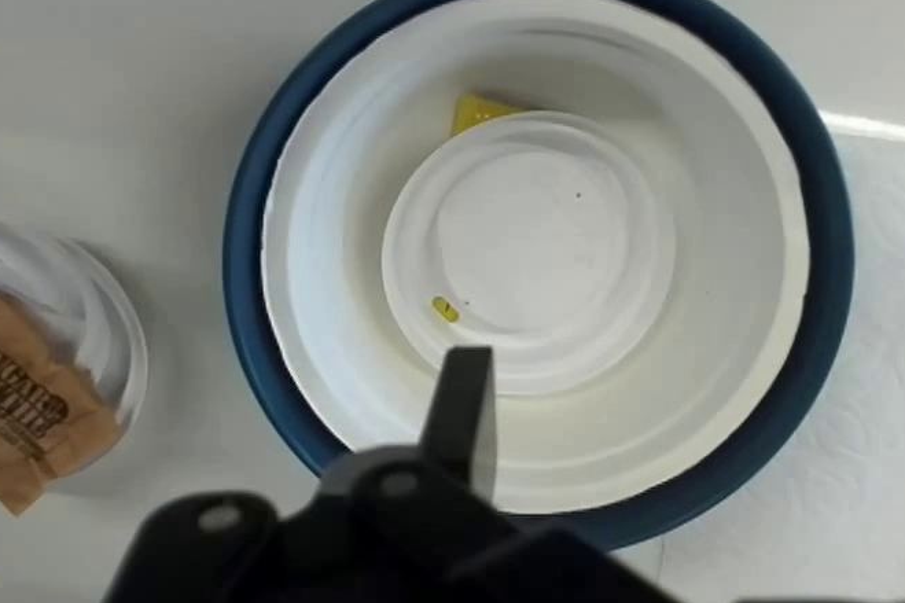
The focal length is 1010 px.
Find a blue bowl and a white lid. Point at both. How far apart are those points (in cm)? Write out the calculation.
Blue bowl: at (827, 289), depth ~ 29.7 cm
White lid: at (533, 241), depth ~ 33.8 cm
Gap across the image ~ 9.0 cm
Depth gap = 33.8 - 29.7 = 4.1 cm
Total distance = sqrt(gap across the image**2 + depth gap**2) = sqrt(9.0**2 + 4.1**2) = 9.9 cm
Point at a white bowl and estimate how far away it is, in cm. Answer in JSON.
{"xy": [731, 304], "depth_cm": 31.6}
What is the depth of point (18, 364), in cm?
32.9
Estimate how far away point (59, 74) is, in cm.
32.1
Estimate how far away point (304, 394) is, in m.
0.292
